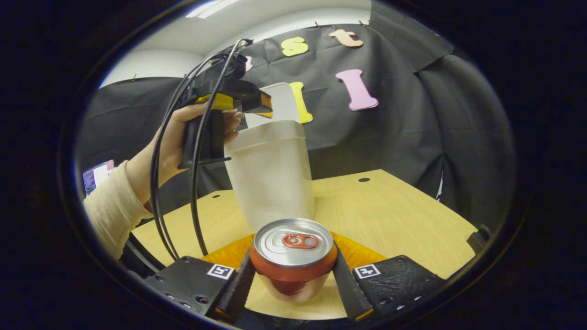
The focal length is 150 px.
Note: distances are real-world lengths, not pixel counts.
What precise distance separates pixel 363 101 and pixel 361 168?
1.317ft

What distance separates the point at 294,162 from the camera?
0.304 m

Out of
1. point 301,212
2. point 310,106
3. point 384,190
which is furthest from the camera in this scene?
point 310,106

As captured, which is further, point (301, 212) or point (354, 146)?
point (354, 146)

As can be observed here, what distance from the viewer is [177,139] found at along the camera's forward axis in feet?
0.445

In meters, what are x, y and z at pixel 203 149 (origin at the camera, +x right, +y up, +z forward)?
(-0.106, 0.029, 0.145)

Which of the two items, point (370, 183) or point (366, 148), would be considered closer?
point (370, 183)

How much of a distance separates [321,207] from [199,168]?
104.2 centimetres

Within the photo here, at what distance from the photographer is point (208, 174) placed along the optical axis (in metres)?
1.006

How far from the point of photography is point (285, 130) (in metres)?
0.286

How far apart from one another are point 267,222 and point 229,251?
26.8 centimetres

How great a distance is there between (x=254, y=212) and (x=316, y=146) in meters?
0.535

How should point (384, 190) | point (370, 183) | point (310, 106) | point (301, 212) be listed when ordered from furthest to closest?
1. point (310, 106)
2. point (370, 183)
3. point (384, 190)
4. point (301, 212)

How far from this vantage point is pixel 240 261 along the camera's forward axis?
0.081 metres

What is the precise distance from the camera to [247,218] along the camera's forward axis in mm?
358

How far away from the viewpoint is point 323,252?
0.284 ft

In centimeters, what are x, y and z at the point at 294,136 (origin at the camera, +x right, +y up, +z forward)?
(-0.1, 8.0, 29.6)

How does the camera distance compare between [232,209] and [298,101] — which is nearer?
[232,209]

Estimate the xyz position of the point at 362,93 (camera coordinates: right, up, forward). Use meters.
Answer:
(0.349, 0.454, 0.596)

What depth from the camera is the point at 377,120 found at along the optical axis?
0.625 meters

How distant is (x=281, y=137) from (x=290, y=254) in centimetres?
24.9

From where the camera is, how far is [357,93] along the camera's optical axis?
0.610 m

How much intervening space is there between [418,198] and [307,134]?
2.064 ft
